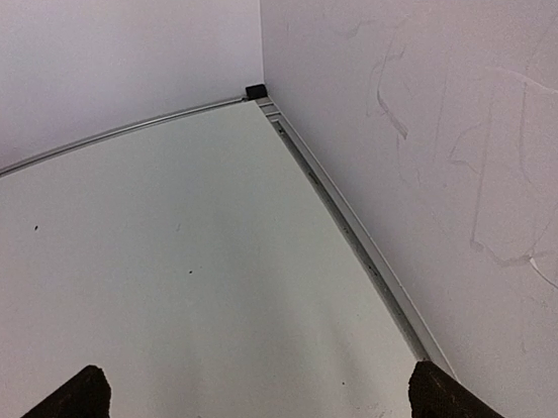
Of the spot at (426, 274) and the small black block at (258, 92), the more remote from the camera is the small black block at (258, 92).
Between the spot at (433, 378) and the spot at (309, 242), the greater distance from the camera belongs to the spot at (309, 242).
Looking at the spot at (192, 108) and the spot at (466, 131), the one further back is the spot at (192, 108).
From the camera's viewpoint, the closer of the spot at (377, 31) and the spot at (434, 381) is the spot at (434, 381).
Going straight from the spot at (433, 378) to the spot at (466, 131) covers 15 cm.
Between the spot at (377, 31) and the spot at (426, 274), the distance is 18 cm.
